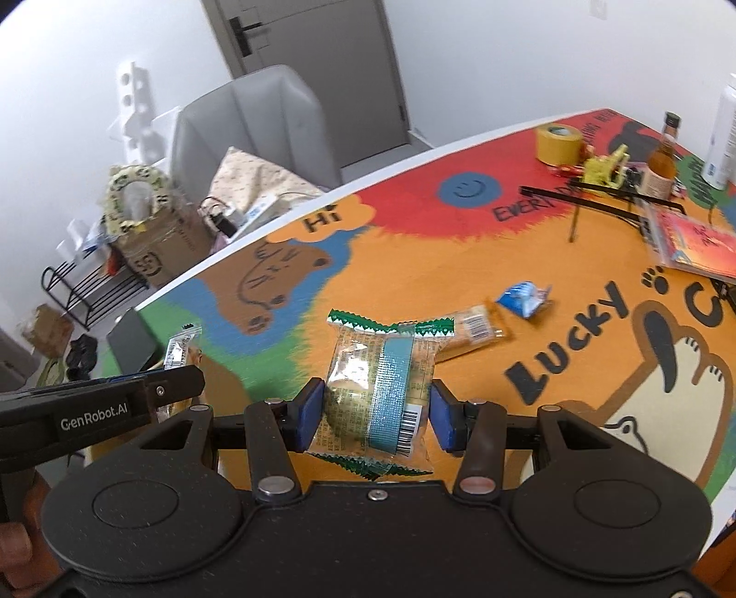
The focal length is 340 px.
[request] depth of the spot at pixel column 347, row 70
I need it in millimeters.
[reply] About 1576 mm
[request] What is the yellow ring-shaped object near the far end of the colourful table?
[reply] It looks like a roll of yellow tape.
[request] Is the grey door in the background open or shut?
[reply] The grey door is shut.
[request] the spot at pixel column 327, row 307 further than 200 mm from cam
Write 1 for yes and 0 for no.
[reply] 1
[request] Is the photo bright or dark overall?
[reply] bright
